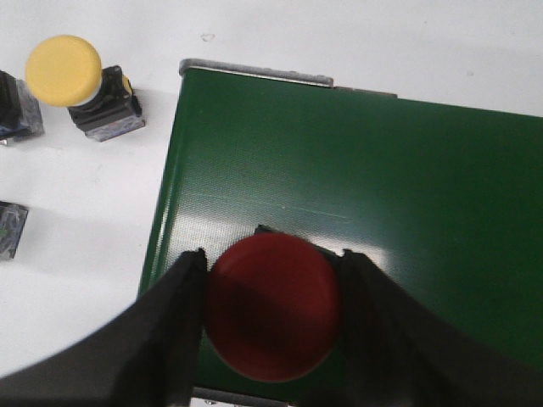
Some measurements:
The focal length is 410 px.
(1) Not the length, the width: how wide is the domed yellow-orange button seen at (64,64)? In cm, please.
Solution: 4cm
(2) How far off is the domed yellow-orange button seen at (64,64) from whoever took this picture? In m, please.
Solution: 0.21m
